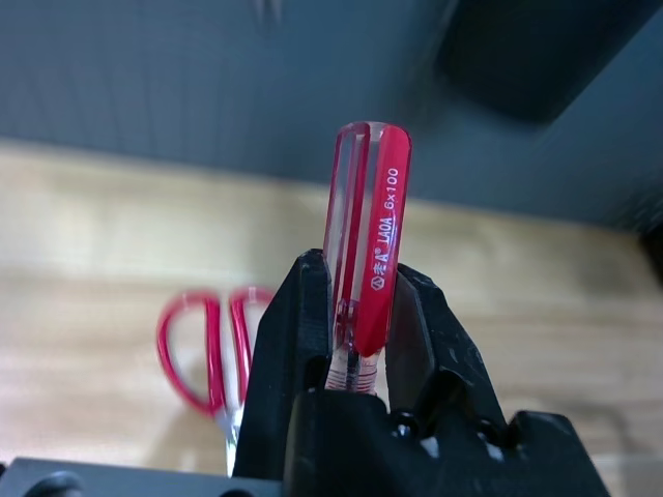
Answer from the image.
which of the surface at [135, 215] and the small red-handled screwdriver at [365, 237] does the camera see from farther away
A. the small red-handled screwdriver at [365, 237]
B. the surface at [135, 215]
B
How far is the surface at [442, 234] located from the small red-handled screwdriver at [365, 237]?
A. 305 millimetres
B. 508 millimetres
A
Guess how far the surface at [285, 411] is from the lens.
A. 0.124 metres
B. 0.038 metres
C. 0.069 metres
C
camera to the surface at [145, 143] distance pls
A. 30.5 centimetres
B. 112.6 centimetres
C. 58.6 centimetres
A
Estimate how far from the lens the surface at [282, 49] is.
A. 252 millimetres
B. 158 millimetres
A
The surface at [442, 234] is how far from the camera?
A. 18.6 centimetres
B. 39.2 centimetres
B
